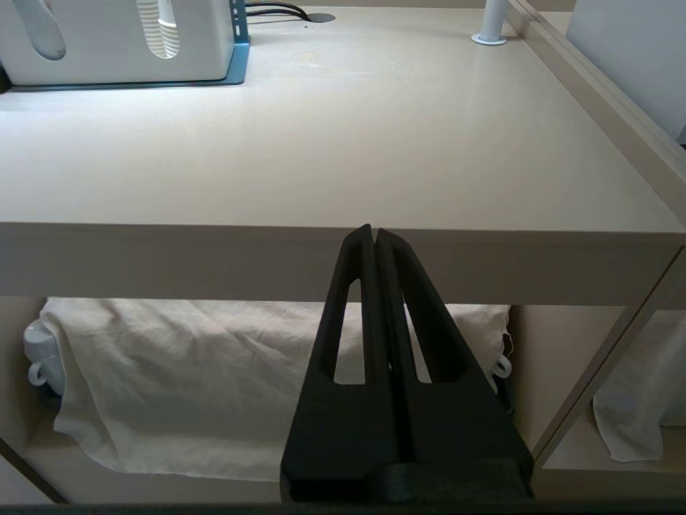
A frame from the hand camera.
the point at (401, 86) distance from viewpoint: 0.618 m
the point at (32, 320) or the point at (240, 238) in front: the point at (240, 238)
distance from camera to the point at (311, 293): 0.448 m
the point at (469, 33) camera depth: 0.785 m
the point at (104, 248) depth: 0.412 m
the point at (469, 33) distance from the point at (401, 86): 0.260 m
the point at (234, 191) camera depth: 0.433 m
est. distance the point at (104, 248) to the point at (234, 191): 0.125 m
